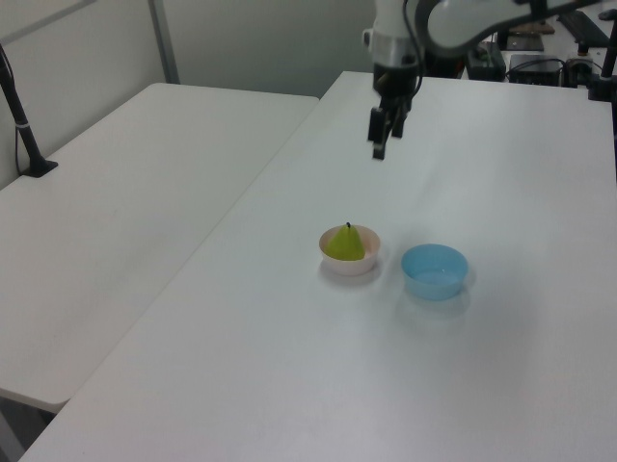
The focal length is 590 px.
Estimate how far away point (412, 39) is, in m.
0.924
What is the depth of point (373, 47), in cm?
96.2
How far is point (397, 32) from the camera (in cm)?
91.7
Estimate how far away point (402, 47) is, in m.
0.929
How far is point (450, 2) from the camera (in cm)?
79.2
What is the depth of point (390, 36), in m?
0.930
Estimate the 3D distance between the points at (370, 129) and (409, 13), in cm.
19.5
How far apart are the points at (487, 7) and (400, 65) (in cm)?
18.8
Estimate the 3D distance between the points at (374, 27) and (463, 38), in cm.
18.4
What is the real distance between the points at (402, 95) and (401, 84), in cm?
2.1
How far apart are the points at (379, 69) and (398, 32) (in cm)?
7.6
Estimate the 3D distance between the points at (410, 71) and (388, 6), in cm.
11.5
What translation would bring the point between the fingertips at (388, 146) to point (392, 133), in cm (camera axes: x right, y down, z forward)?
1.3, -3.0, 3.0
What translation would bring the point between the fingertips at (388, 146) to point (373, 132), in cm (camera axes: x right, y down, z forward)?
-3.4, -1.6, -6.3
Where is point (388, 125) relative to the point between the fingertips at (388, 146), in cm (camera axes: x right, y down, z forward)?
-0.8, -2.6, -7.2
